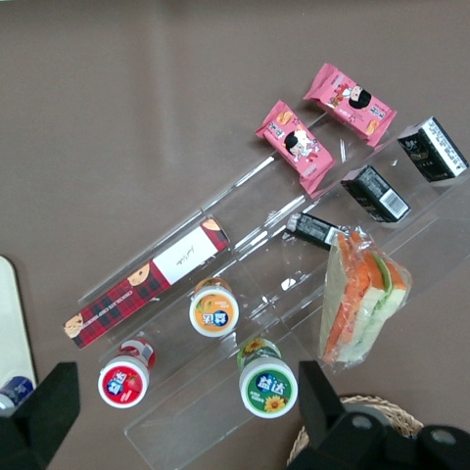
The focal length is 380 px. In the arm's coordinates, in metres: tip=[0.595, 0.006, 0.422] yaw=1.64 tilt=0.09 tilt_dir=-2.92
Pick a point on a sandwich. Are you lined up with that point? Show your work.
Sandwich: pixel (358, 305)
Going straight down, the gripper lands at: (215, 259)
Offset right in the picture ~ 0.138 m
Offset up in the picture ~ -0.022 m
Picture right, in the arm's axes = (cos(yaw), sin(yaw)) = (cos(1.64), sin(1.64)) = (-0.069, 0.998)
Picture up, in the arm's axes = (-sin(yaw), cos(yaw)) = (-0.998, -0.069)
Move = offset right * picture right + offset up * picture up = 0.138 * (-0.069, 0.998) + (-0.022) * (-0.998, -0.069) = (0.012, 0.139) m
Target = tip + move = (0.595, 0.006) + (0.012, 0.139) = (0.607, 0.145) m
Length of the move = sqrt(0.012**2 + 0.139**2) = 0.140 m
Lined up (within 0.02 m)? 0.140 >= 0.02, so no
